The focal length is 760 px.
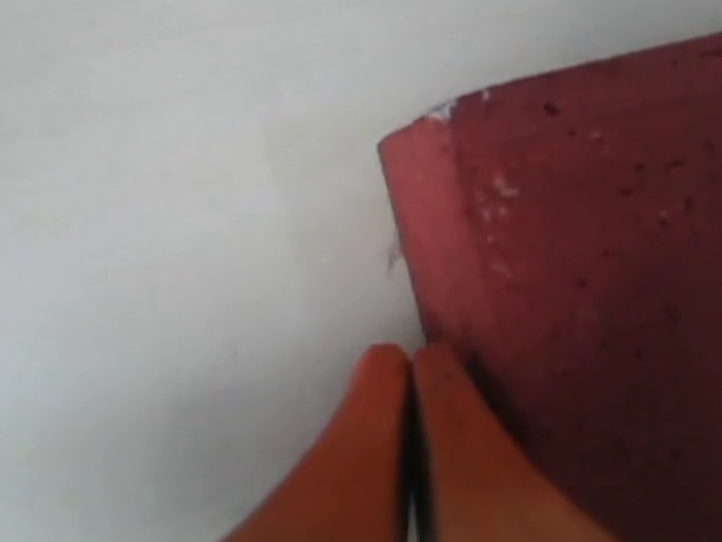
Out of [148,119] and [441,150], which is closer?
[441,150]

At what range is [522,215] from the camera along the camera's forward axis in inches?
4.12

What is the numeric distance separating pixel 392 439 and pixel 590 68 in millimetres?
59

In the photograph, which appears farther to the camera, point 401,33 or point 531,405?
point 401,33

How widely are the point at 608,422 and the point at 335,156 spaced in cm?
7.4

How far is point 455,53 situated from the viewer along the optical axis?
0.15m

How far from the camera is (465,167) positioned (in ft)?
0.34

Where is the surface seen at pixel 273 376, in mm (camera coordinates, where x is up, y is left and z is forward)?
(-20, 17, 149)

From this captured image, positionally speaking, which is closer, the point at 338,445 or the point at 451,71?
the point at 338,445

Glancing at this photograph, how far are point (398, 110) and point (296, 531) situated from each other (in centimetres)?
9.9

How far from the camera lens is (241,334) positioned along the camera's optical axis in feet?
0.48

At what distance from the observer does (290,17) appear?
0.15 meters

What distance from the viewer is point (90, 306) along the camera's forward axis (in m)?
0.14

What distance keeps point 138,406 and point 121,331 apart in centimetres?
1.4

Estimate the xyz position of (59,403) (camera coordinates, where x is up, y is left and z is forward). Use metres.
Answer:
(-0.023, 0.054, 0.143)

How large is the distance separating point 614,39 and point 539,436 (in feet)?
0.32

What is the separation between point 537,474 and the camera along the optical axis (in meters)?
0.08

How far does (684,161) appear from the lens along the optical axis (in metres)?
0.11

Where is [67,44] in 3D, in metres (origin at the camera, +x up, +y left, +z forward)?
(0.042, 0.055, 0.143)

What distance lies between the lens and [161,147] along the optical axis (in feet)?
0.48

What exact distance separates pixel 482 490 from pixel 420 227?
62mm
